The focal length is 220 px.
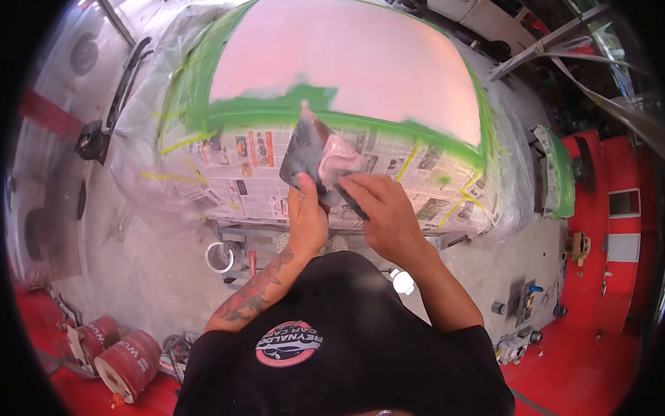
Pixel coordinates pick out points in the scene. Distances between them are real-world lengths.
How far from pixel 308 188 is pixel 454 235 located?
1.62m

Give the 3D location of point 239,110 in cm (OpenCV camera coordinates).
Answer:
(-35.1, -36.8, 72.4)

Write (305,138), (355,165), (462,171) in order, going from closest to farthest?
(305,138) → (355,165) → (462,171)

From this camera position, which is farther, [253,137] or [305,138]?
[253,137]

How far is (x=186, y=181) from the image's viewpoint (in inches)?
36.68

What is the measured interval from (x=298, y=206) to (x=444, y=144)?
0.83m

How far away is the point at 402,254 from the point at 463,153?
89.7 cm

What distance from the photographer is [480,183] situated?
1019mm

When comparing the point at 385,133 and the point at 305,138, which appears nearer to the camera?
the point at 305,138

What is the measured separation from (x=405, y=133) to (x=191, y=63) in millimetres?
1155

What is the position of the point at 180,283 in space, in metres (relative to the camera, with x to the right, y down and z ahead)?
(-1.712, 0.826, 1.929)

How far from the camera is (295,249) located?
295mm

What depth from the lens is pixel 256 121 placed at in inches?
29.00

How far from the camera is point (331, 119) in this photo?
76.7cm

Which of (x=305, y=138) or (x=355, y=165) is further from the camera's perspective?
(x=355, y=165)

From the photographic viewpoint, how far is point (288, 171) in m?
0.26

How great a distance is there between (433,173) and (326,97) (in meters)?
0.61

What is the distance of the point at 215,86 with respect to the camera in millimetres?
729

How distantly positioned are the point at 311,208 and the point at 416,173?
2.695 feet

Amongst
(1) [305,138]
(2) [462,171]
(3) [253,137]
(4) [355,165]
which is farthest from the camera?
(2) [462,171]

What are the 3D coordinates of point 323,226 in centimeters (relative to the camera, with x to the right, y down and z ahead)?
(-1.1, 2.4, 28.5)

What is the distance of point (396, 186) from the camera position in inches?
11.57

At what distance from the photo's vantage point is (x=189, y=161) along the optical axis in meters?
0.83
